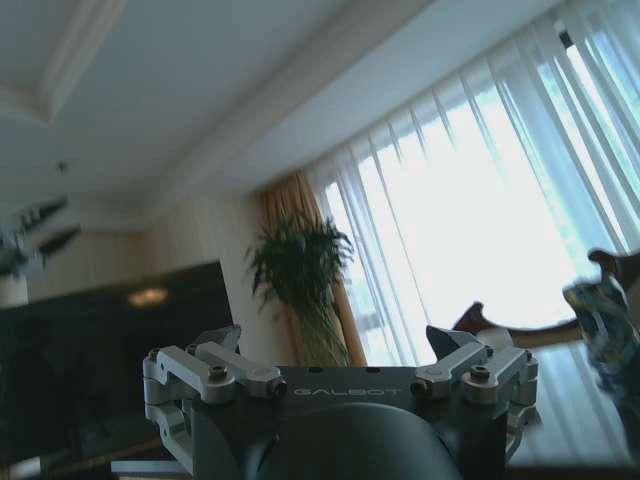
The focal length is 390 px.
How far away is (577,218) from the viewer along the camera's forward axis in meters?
2.152

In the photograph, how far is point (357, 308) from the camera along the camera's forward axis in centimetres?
307.8

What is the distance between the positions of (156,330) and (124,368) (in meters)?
0.281

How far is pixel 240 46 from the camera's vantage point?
2.039 m

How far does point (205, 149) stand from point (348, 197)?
1148 millimetres

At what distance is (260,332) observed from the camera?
308.7 centimetres

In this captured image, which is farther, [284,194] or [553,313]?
[284,194]

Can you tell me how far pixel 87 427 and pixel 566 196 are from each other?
2.971 metres

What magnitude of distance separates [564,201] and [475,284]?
0.696m

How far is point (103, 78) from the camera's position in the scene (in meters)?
1.952

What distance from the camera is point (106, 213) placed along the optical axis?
323.0 cm

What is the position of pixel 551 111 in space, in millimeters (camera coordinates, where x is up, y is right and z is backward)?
(763, 1360, -2247)

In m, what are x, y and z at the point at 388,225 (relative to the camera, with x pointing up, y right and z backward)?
(0.131, 0.533, -2.898)

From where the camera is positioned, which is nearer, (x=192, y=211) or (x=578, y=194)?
(x=578, y=194)

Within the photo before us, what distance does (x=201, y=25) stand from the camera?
1.833 m

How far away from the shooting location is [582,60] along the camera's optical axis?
7.130 feet

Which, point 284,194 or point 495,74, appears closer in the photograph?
point 495,74

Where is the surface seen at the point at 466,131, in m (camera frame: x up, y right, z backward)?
(0.730, 0.980, -2.547)

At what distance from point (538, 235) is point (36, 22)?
2.753 meters

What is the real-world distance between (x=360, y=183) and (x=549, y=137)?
4.280ft

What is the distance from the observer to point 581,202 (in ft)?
7.025
